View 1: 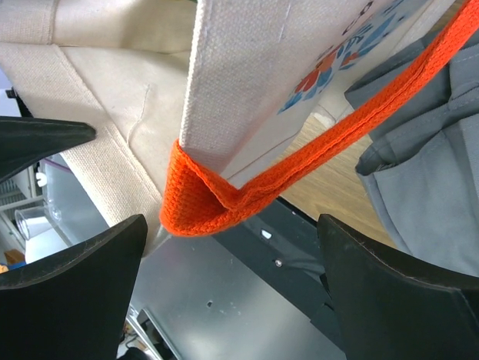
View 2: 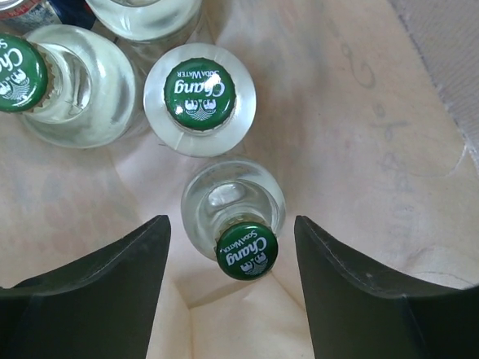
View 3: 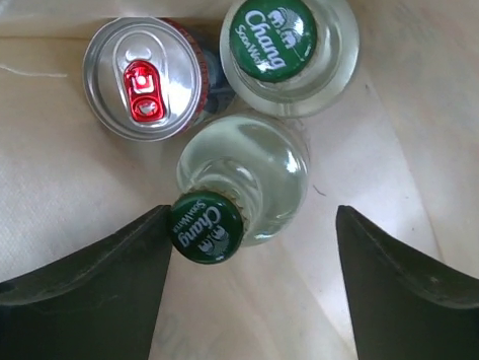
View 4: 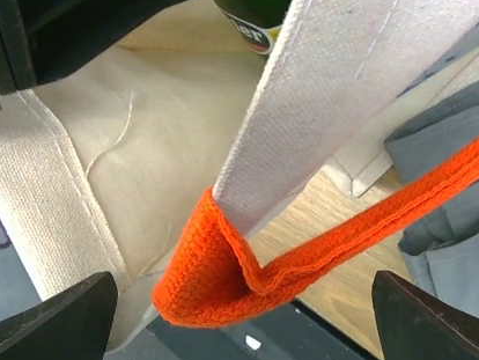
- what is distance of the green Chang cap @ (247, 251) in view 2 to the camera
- About 0.134 m.
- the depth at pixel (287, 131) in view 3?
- About 0.197 m.
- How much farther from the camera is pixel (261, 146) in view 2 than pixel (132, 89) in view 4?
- 0.067 m.
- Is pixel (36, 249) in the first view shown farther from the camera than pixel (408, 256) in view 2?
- Yes.
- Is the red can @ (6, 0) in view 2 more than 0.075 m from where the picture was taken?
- Yes.
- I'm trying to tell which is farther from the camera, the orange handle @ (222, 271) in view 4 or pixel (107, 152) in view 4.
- Pixel (107, 152) in view 4.
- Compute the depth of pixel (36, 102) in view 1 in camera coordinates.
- About 0.152 m.
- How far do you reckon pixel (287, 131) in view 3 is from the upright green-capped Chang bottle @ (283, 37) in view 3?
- About 0.084 m.
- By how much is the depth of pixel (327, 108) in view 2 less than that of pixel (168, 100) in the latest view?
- 0.034 m.
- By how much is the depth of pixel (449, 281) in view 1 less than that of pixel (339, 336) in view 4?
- 0.278 m.
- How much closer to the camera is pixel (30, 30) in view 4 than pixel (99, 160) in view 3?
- 0.035 m.
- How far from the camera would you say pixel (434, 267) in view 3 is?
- About 0.084 m.
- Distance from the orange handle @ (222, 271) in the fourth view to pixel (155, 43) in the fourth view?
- About 0.169 m.
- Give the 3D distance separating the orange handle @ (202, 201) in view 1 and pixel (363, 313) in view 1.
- About 0.061 m.
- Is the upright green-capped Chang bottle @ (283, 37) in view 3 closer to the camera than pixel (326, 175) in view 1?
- Yes.
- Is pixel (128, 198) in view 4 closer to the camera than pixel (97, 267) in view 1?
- No.
